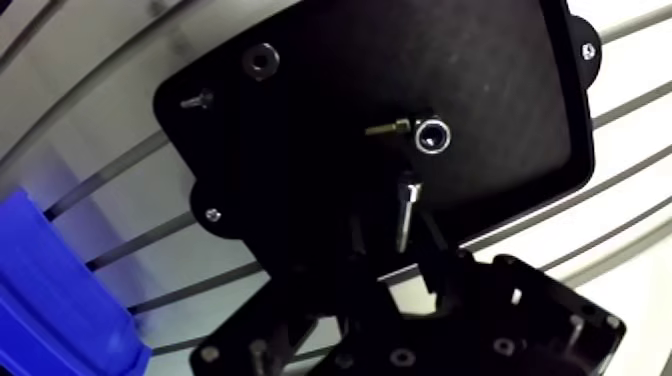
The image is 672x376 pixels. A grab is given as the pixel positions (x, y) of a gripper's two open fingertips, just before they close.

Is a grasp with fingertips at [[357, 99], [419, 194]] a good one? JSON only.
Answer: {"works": false, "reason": "slips"}

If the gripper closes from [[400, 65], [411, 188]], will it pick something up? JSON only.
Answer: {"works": false, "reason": "blocked"}

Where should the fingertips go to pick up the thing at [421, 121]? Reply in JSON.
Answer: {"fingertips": [[384, 78], [454, 169]]}

